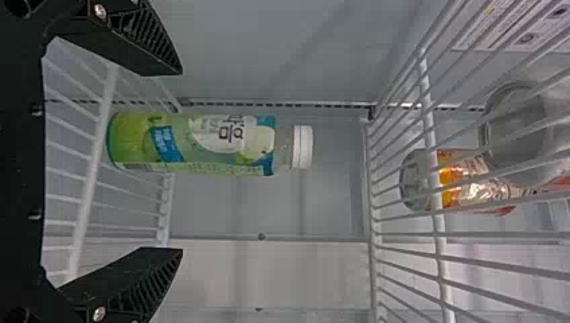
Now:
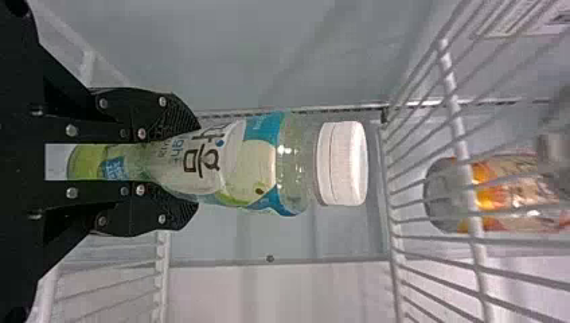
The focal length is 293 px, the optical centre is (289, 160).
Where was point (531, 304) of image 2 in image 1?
[485, 283]
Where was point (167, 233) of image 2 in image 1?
[168, 206]
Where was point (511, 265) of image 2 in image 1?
[472, 250]
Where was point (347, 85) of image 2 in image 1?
[340, 83]
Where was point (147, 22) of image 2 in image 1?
[174, 14]
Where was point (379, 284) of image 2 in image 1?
[357, 262]
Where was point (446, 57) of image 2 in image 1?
[424, 62]
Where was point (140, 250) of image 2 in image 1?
[144, 218]
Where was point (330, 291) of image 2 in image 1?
[313, 266]
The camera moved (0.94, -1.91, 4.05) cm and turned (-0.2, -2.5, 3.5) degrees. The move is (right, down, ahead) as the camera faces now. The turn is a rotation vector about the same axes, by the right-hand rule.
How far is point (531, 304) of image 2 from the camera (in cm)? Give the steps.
In image 1: (485, 283)
Lens distortion: small
Corrected for the turn = (485, 283) rotated by (0.2, 2.5, -3.5) degrees = (511, 273)
Disparity in y = 273 - 304 = -31 px
Pixels from centre = 273 - 160 = 113 px
Depth = (focal length * move down - pixels from centre * move ahead) / disparity = (293 * (-1.91) - 113 * 4.05) / (-31) = (-559.63 - 457.65) / (-31) = -1017.28 / (-31) = 32.8 cm
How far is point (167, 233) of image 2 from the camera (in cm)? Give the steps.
In image 1: (168, 206)
Lens distortion: small
Corrected for the turn = (168, 206) rotated by (0.2, 2.5, -3.5) degrees = (186, 211)
Disparity in y = 211 - 233 = -22 px
Pixels from centre = 211 - 160 = 51 px
Depth = (focal length * move down - pixels from centre * move ahead) / disparity = (293 * (-1.91) - 51 * 4.05) / (-22) = (-559.63 - 206.55) / (-22) = -766.18 / (-22) = 34.8 cm
